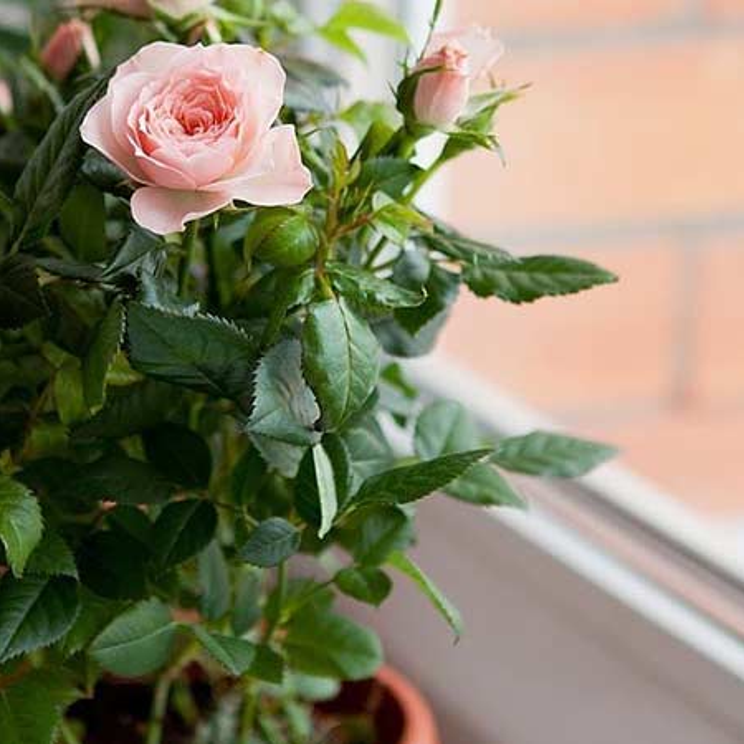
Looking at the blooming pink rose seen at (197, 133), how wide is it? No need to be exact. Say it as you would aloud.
forty-eight millimetres
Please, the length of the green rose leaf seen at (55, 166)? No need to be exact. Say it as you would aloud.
forty-three millimetres
